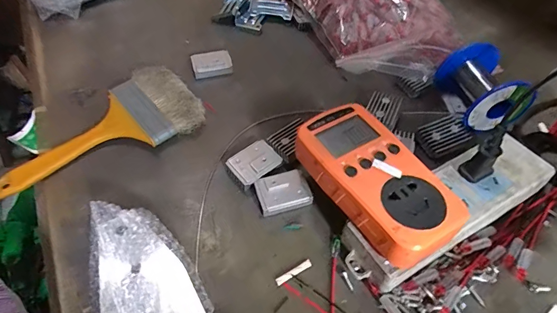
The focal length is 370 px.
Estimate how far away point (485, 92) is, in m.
0.35
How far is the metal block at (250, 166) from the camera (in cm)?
34.5
